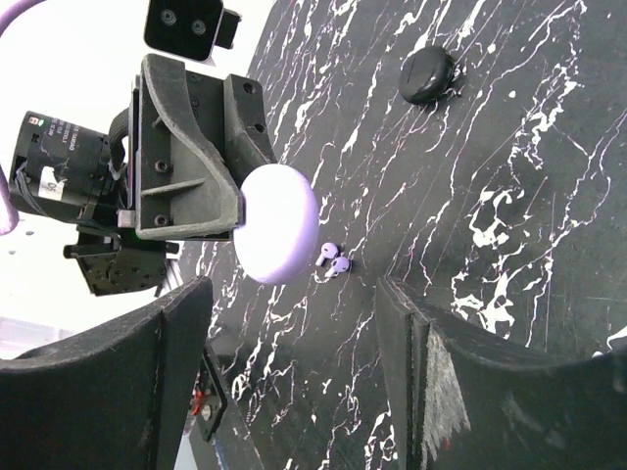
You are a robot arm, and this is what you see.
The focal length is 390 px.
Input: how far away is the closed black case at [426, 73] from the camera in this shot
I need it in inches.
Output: Approximately 12.3 inches
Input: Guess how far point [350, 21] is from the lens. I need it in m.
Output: Approximately 0.456 metres
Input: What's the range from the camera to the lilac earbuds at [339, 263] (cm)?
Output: Approximately 35.8 centimetres
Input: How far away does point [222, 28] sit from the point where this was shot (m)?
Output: Approximately 0.242 metres
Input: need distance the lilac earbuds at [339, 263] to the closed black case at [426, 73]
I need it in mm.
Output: Approximately 178 millimetres
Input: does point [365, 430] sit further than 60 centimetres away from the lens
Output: No
